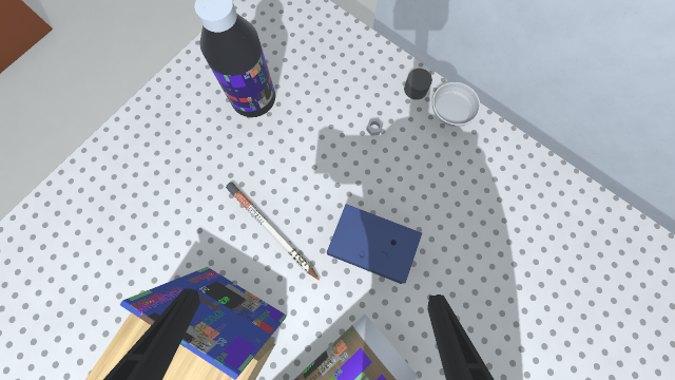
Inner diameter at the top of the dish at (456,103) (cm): 5.1 cm
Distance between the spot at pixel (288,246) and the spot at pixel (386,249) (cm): 10.0 cm
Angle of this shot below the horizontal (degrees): 75 deg
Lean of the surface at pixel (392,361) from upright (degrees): 83 deg
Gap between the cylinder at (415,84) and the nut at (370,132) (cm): 5.0 cm
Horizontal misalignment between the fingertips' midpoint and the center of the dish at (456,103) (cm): 24.7 cm
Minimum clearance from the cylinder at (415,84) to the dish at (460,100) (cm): 0.9 cm
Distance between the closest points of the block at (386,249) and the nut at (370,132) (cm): 9.1 cm
